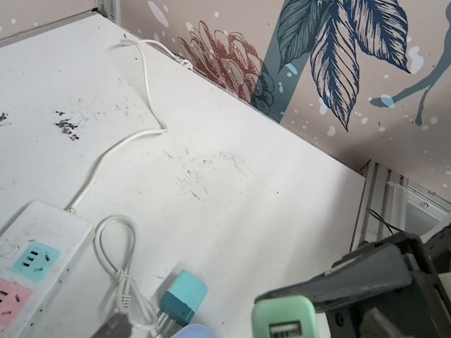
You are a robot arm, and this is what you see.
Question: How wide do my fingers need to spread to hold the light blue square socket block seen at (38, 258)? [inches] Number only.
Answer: 1.3

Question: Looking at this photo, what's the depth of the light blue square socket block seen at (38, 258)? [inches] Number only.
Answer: 12.2

